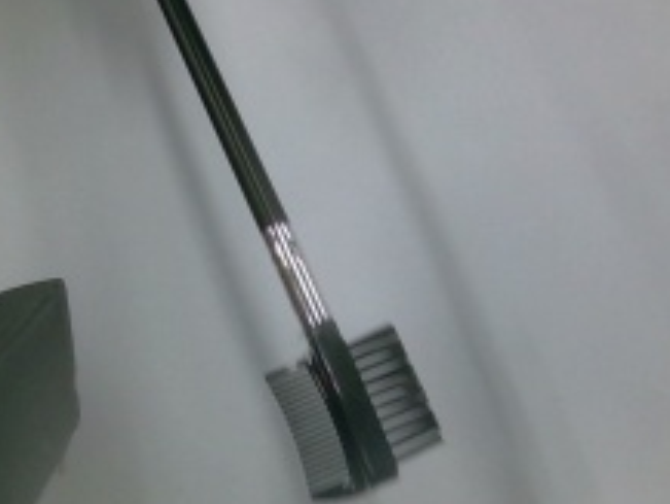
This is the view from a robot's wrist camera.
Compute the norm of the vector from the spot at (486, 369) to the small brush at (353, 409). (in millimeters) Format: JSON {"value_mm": 75}
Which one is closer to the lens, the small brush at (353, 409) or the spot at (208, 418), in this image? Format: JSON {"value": "small brush at (353, 409)"}
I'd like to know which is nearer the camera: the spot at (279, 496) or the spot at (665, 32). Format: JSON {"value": "spot at (279, 496)"}
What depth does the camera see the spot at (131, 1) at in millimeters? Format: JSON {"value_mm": 231}
